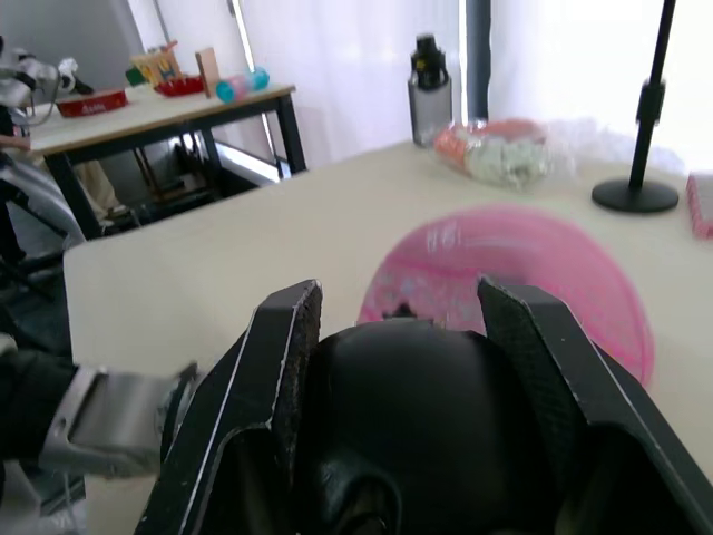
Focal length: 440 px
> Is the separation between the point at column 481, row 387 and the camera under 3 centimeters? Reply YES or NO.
NO
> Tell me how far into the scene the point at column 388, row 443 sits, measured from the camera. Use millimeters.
I'd say 63 millimeters.
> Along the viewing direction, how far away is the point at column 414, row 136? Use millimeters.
938 millimeters from the camera.
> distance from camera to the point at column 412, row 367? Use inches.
About 3 inches from the camera.
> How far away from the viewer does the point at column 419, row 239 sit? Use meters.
It's about 0.33 meters away.
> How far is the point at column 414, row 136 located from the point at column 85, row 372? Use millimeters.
My estimate is 803 millimeters.
